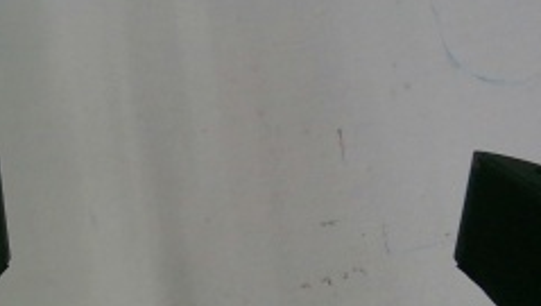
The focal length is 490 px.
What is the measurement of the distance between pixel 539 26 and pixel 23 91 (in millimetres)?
262

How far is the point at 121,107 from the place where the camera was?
0.722 feet

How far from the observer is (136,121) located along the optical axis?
22.2 centimetres

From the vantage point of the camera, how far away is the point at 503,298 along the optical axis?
0.315ft

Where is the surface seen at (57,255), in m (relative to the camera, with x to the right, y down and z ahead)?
(-0.096, 0.046, 0.210)

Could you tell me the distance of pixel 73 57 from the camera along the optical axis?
215 mm

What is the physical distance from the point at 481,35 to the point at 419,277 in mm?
127

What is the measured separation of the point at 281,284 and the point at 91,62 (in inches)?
5.39

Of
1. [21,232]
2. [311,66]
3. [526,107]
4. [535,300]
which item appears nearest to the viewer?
[535,300]

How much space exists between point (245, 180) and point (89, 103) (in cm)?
8.1

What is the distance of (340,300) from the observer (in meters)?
0.24

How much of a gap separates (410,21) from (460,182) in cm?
8.4

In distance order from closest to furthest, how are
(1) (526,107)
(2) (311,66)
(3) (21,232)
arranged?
1. (3) (21,232)
2. (2) (311,66)
3. (1) (526,107)

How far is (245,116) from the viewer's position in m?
0.24

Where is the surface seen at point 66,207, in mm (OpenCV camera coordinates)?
(-92, 25, 212)

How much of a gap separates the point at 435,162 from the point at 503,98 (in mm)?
50

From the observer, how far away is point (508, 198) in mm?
93

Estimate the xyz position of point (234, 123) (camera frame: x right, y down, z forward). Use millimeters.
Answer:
(-18, -14, 234)

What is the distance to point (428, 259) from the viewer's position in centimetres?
25.8

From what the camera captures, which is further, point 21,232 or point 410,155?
point 410,155

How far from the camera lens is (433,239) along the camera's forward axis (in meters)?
0.26

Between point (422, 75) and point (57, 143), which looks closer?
point (57, 143)

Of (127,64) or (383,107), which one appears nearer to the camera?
(127,64)
